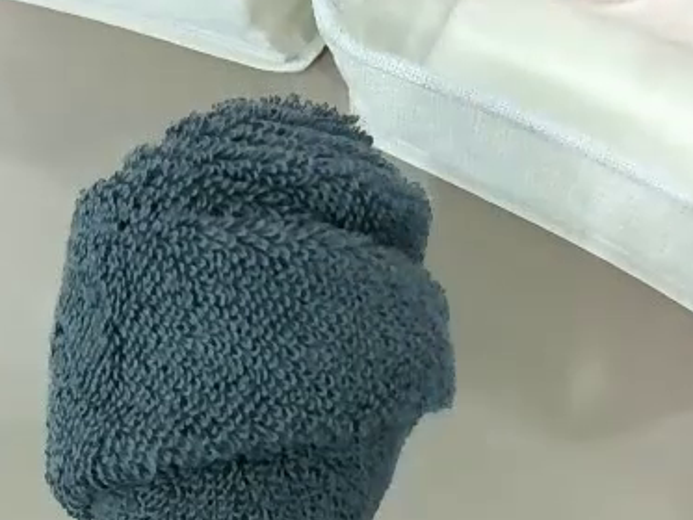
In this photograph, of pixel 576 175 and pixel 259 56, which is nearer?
pixel 576 175

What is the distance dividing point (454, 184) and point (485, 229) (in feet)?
0.085

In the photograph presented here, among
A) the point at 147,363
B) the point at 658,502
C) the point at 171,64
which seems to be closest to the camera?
the point at 147,363

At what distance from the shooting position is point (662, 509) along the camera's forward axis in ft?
0.975

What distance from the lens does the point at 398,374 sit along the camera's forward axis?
0.093 m

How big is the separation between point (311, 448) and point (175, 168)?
43 mm

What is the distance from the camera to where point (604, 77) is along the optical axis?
0.315 meters

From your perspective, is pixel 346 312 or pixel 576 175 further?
pixel 576 175

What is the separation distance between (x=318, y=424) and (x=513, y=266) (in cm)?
24.6

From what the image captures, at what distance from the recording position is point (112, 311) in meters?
0.088

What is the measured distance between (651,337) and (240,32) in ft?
0.799

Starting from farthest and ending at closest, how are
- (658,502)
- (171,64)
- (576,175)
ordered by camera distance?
(171,64) > (658,502) > (576,175)

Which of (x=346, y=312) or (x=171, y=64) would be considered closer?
(x=346, y=312)

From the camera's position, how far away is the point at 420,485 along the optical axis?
1.036 ft

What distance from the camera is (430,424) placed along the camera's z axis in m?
0.317

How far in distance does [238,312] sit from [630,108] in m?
0.287

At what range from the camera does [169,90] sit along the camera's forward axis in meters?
0.349

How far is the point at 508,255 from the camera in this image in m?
0.317

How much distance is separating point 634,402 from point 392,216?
25.2 cm

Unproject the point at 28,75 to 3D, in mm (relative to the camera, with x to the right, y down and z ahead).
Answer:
(-186, -116, 364)

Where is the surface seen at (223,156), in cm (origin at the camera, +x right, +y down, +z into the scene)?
(-1.7, -1.5, 9.5)

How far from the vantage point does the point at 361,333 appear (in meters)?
0.091

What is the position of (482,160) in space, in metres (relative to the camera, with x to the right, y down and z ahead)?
(0.055, -0.041, 0.269)
